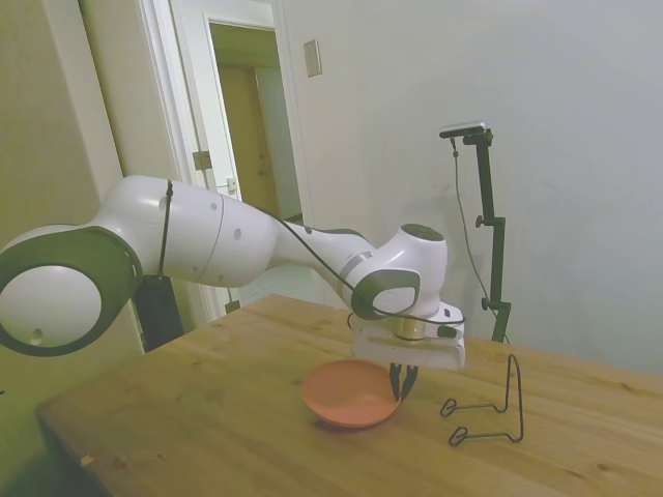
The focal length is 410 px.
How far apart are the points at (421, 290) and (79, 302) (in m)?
0.444
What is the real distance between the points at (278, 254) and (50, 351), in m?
0.317
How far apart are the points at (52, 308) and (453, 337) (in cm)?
54.1
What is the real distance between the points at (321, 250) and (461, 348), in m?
0.282
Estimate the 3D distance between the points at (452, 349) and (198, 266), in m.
0.448
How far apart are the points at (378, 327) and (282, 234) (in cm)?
24.2
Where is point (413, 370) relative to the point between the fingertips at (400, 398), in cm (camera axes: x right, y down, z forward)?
1.6, -6.7, -4.8
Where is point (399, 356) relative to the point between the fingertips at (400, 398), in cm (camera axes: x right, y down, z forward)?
-1.2, -9.5, -6.3
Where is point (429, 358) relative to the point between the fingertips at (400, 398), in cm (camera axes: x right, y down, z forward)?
3.7, -9.5, -7.3
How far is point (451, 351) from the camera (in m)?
0.686
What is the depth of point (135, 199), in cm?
40.8
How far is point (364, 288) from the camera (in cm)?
56.7
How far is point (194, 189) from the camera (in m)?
0.452
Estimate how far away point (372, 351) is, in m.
0.717
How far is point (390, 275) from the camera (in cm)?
57.2
